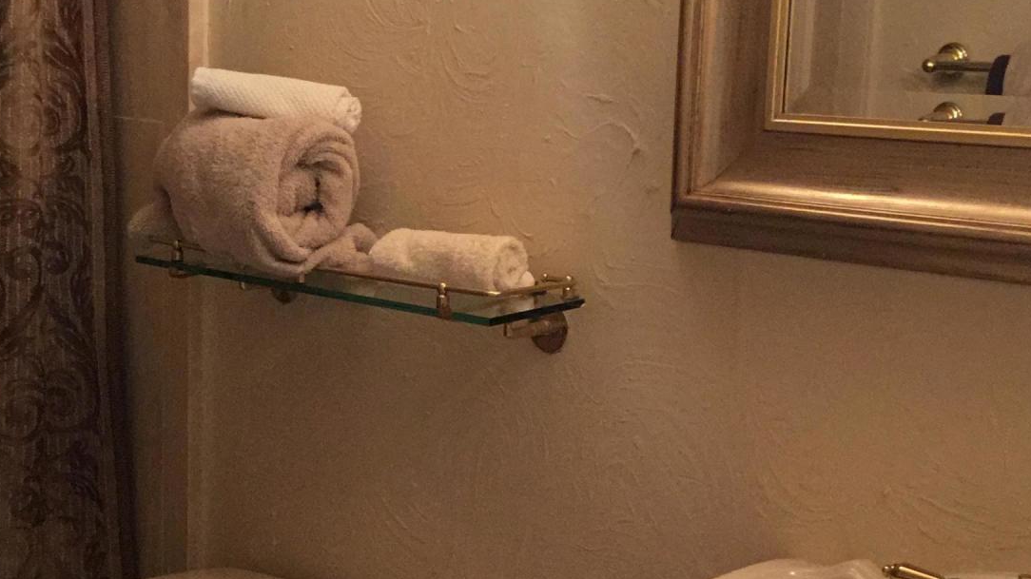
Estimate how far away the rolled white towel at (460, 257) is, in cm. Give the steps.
Opposite edges: (367, 255), (530, 267)
True size ≈ 16.3 cm
Size in pixels = √((530 - 367)² + (267 - 255)²) = 163 px
Focal length ≈ 1700 px
Distance from the camera = focal length · true size / size in pixels = 1700 · 16.3 / 163 = 170.0 cm
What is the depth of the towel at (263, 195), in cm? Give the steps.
Opposite edges: (155, 179), (359, 179)
True size ≈ 22.4 cm
Size in pixels = 359 - 155 = 204 px
Distance from the camera = focal length · true size / size in pixels = 1700 · 22.4 / 204 = 186.7 cm
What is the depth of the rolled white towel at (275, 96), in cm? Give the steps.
Opposite edges: (189, 85), (361, 111)
True size ≈ 18.7 cm
Size in pixels = √((361 - 189)² + (111 - 85)²) = 174 px
Distance from the camera = focal length · true size / size in pixels = 1700 · 18.7 / 174 = 182.7 cm
